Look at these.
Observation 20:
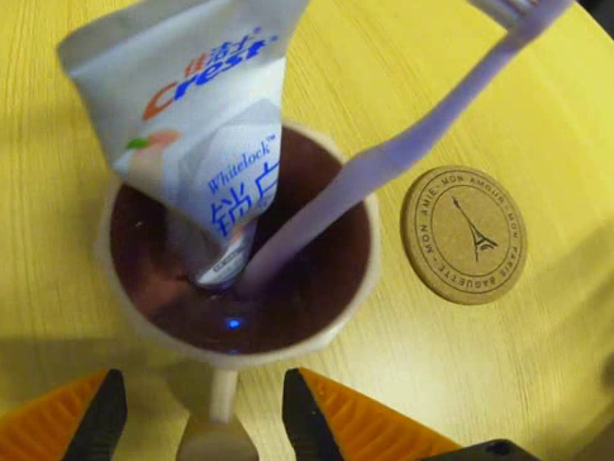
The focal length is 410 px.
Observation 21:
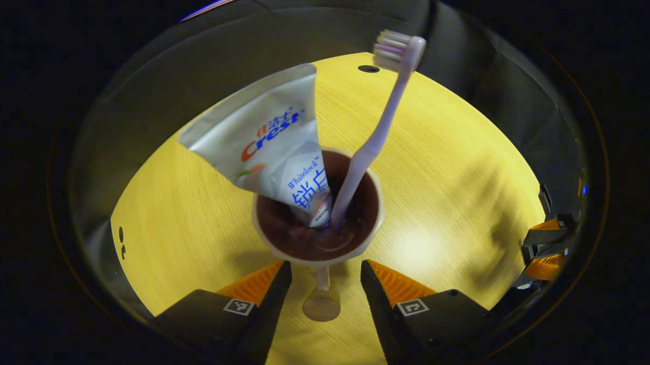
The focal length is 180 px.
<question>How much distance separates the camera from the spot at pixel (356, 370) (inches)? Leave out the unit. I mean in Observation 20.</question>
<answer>8.0</answer>
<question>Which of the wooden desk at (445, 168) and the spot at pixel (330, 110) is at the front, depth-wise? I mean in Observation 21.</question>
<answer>wooden desk at (445, 168)</answer>
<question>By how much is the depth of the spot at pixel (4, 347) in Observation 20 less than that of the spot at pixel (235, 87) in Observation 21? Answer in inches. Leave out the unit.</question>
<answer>5.1</answer>
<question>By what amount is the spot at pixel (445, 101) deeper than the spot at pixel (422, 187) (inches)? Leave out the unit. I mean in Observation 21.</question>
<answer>2.7</answer>
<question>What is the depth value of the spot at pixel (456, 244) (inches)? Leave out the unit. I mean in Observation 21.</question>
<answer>6.8</answer>
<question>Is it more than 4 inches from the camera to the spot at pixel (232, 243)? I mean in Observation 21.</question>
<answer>yes</answer>
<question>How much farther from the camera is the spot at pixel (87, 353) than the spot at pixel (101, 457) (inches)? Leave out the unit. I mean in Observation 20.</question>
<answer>3.0</answer>
